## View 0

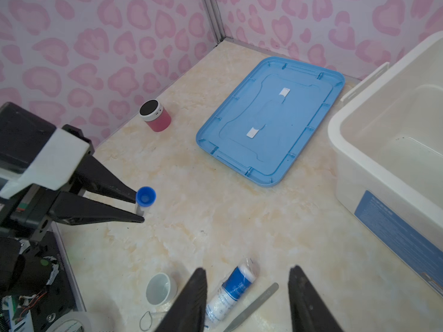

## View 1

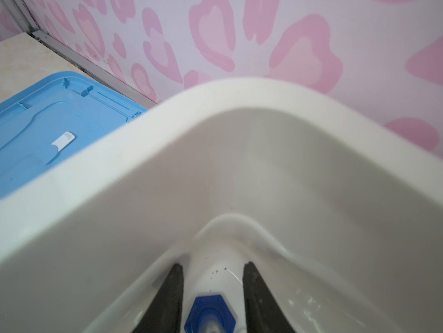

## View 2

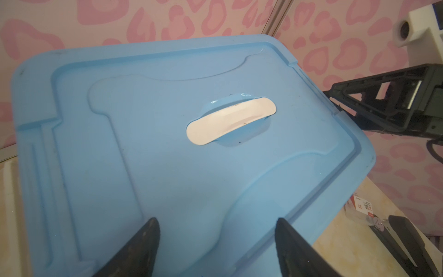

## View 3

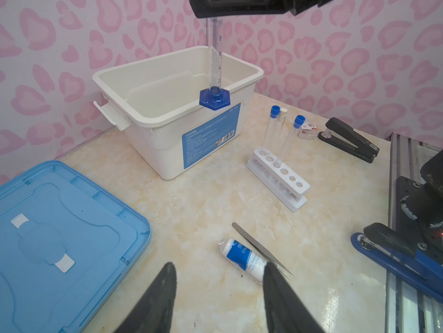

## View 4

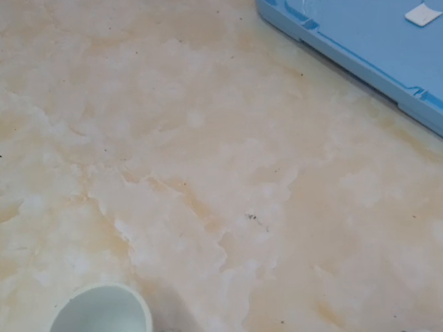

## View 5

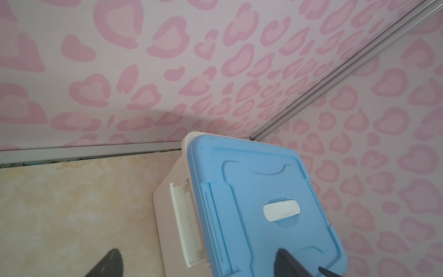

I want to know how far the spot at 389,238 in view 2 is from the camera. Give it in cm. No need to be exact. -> 35 cm
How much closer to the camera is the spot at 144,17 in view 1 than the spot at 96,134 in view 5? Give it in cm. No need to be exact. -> 13 cm
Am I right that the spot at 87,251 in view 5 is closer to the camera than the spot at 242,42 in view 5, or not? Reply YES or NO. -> YES
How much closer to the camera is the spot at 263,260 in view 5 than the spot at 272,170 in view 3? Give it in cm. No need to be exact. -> 16 cm
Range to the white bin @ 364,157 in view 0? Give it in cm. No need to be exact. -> 19 cm
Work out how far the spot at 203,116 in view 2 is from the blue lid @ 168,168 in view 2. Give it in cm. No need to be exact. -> 6 cm
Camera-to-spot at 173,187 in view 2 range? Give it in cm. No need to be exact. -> 11 cm
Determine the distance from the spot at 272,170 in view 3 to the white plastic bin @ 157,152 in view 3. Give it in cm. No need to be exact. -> 24 cm
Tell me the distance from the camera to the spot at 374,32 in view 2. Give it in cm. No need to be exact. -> 36 cm
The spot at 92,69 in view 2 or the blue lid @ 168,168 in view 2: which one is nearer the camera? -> the blue lid @ 168,168 in view 2
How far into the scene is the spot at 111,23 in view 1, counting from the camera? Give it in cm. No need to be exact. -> 26 cm
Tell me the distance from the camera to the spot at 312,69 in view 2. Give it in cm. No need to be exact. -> 49 cm
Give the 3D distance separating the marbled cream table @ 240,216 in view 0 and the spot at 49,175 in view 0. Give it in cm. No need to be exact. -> 30 cm
